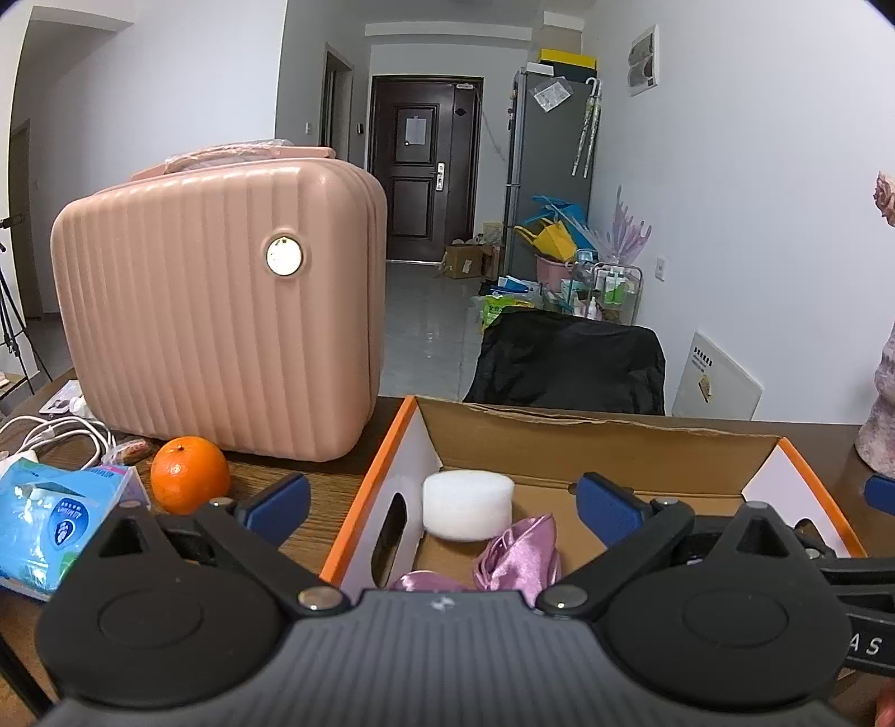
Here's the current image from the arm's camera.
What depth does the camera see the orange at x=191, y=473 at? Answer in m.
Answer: 0.247 m
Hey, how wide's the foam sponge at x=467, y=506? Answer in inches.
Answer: 2.3 in
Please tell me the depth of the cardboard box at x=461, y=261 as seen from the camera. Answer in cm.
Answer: 401.0 cm
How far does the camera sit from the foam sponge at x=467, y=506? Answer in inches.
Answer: 10.0 in
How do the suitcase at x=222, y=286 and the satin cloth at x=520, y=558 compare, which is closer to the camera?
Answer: the satin cloth
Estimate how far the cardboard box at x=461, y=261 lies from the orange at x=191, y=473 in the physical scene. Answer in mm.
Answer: 3957 mm
